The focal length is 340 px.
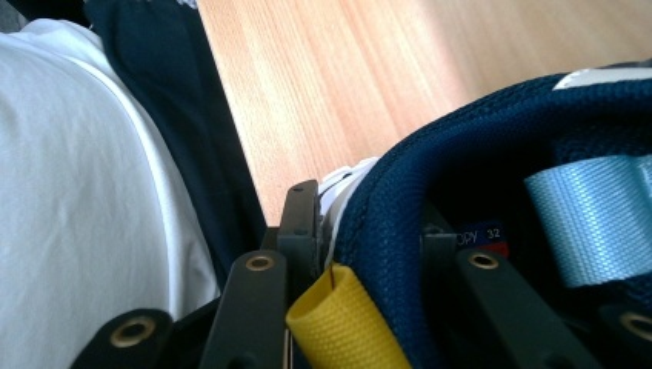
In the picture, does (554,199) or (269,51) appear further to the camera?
(269,51)

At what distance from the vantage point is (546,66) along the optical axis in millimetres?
185

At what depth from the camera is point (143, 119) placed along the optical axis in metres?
0.227

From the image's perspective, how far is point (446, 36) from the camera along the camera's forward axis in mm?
194

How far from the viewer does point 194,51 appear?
0.245 m

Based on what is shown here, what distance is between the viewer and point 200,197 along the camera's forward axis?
0.232 meters

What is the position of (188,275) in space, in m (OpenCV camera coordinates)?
(-0.089, 0.060, 0.216)

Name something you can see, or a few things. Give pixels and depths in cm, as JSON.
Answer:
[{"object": "pale blue strap", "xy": [588, 223], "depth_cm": 8.1}]

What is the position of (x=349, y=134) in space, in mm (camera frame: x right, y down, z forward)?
(14, -28, 187)

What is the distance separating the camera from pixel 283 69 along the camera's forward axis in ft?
0.651

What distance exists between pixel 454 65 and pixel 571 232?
133 mm

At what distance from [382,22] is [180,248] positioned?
0.187m

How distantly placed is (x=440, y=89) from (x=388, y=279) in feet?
0.491

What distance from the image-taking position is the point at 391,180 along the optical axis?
0.261ft

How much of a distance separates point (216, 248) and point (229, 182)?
1.83 inches

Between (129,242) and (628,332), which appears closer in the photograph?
(628,332)

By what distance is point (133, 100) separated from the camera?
0.231m

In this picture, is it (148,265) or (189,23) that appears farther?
(189,23)
